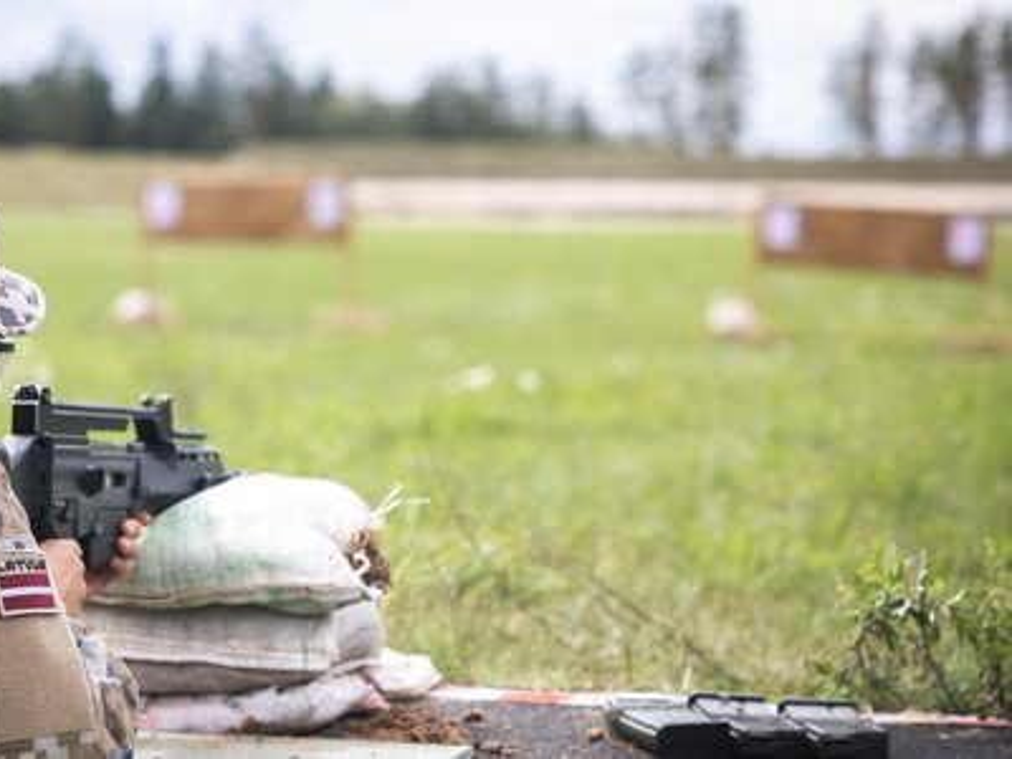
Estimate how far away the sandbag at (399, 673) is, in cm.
452.7
